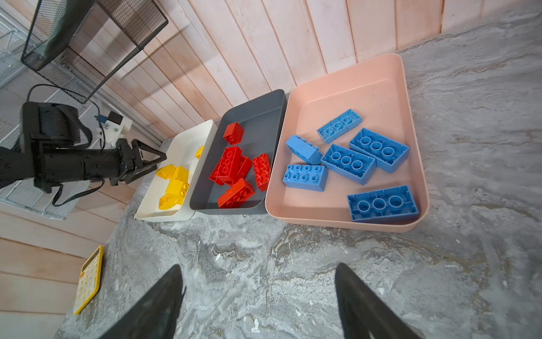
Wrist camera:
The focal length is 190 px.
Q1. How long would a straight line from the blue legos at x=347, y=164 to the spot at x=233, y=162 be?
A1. ~7.9 inches

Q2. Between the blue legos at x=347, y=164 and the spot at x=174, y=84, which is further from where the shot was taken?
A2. the spot at x=174, y=84

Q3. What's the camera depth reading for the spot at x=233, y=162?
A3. ~14.4 inches

